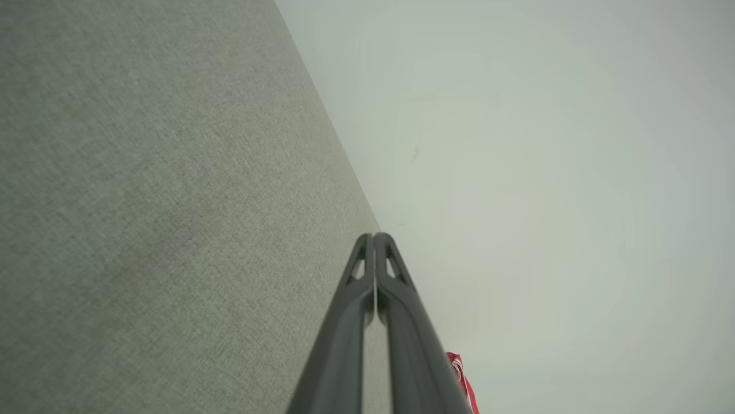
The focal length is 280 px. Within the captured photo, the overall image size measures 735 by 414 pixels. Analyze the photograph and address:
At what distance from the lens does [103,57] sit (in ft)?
0.40

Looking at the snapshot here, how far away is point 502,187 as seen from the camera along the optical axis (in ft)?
1.95

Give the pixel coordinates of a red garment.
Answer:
(457, 368)

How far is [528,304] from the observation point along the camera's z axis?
718mm

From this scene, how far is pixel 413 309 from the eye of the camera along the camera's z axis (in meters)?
0.07

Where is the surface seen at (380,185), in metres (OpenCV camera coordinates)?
(0.036, -0.029, 0.649)

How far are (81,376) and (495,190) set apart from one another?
0.64 metres

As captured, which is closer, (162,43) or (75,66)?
(75,66)

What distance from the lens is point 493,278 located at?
0.71 metres

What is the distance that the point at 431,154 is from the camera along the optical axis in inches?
23.19

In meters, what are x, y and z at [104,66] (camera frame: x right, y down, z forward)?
(-0.115, -0.058, 0.120)

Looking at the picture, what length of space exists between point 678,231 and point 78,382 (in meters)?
0.86

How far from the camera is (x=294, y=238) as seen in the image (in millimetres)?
211

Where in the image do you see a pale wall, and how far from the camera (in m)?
[545,172], 0.559 m

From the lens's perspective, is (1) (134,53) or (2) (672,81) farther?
(2) (672,81)

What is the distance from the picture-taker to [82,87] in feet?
0.36

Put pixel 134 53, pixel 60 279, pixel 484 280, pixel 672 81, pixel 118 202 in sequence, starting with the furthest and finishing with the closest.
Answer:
pixel 484 280, pixel 672 81, pixel 134 53, pixel 118 202, pixel 60 279

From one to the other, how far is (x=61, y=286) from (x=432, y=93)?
0.54 metres

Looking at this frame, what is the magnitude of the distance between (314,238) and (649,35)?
0.58 meters
